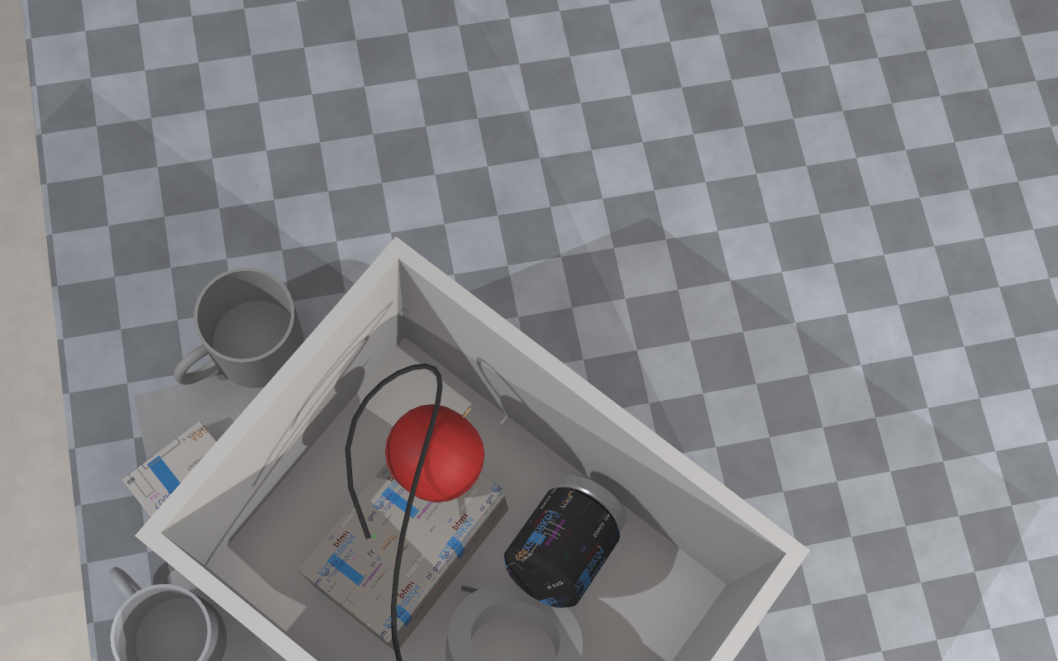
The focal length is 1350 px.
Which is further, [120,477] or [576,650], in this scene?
[120,477]

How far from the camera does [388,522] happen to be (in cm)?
114.4

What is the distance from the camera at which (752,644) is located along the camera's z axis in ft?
3.965

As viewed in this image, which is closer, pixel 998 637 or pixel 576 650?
pixel 576 650

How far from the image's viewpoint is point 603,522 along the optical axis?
1.146 m

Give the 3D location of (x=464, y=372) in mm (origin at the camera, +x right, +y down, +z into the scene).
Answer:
(-58, 38, 1222)

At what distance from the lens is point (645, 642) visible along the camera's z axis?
1200 millimetres

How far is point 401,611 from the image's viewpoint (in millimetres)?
1114

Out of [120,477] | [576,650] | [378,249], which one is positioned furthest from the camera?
[378,249]

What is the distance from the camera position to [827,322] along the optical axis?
1.302m

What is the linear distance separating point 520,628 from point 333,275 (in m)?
0.373

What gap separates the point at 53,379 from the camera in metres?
2.170

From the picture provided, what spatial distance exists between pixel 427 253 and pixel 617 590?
1.195ft

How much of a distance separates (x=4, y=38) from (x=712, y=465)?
5.423 feet

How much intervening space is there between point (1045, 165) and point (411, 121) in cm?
64.1

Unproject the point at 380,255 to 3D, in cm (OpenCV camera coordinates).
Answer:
(-11.6, -5.9, 105.9)

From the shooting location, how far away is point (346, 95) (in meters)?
1.338
